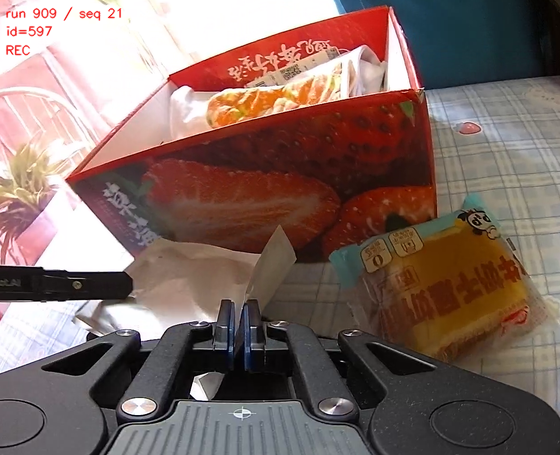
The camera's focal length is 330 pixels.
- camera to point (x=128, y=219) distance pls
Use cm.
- 28.7 centimetres.
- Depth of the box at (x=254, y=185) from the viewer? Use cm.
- 21.3 centimetres.
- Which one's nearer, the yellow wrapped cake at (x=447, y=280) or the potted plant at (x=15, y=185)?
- The yellow wrapped cake.
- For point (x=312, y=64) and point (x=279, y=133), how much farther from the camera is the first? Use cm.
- 17.5 centimetres.
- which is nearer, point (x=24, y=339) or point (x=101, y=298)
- Point (x=101, y=298).
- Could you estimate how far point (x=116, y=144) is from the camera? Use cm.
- 32.5 centimetres.
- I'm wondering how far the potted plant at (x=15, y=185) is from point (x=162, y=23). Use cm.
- 62.9 centimetres.
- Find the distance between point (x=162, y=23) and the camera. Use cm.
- 79.3 centimetres.
